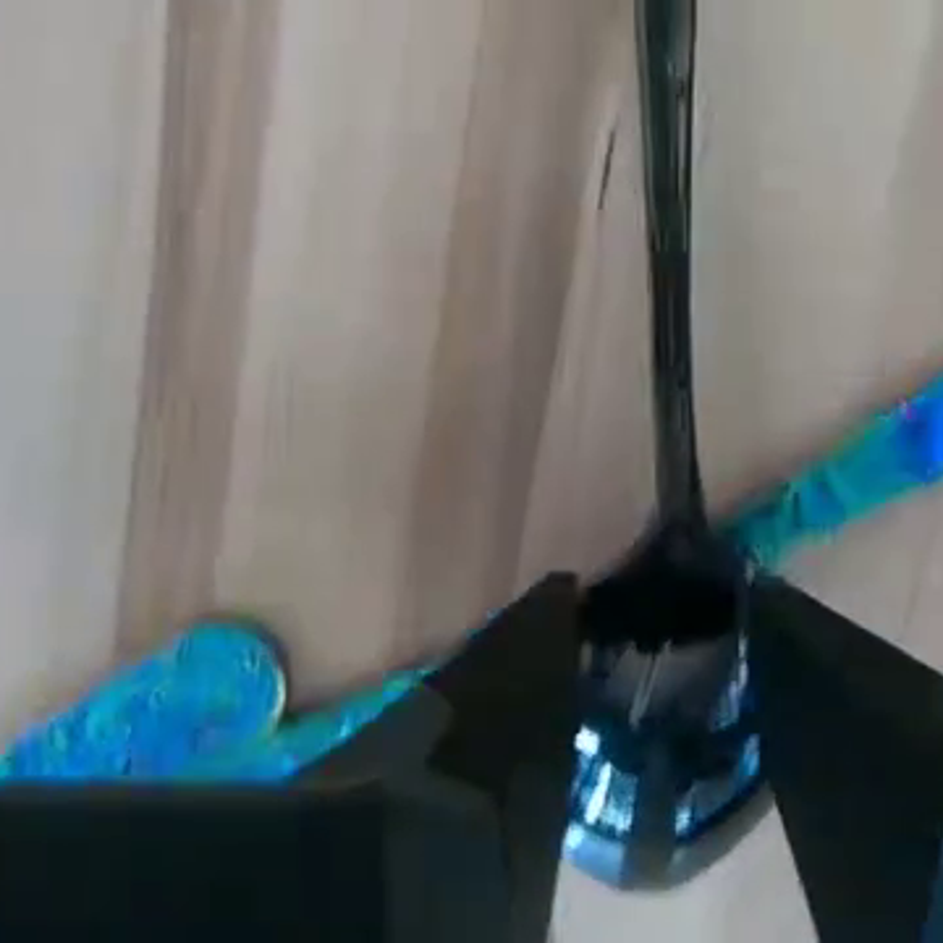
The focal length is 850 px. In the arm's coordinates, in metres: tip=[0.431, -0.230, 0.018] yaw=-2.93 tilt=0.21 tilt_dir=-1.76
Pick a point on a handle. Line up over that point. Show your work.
Handle: at (666, 239)
Spot straight below the gripper: (660, 593)
Error right in the picture ≈ 0.001 m
Error up in the picture ≈ 0.048 m
Picture right, in the arm's axes = (cos(yaw), sin(yaw)) = (cos(-2.93), sin(-2.93)) = (-0.978, -0.210)
Picture up, in the arm's axes = (-sin(yaw), cos(yaw)) = (0.210, -0.978)
Move = error right × picture right + error up × picture up = 0.001 × (-0.978, -0.210) + 0.048 × (0.210, -0.978) = (0.009, -0.047) m
New position = tip + move = (0.431, -0.230) + (0.009, -0.047) = (0.440, -0.277) m
Distance to move = √(0.009² + (-0.047)²) = 0.048 m
Lined up already (within 0.02 m)? 0.048 ≥ 0.02, so no
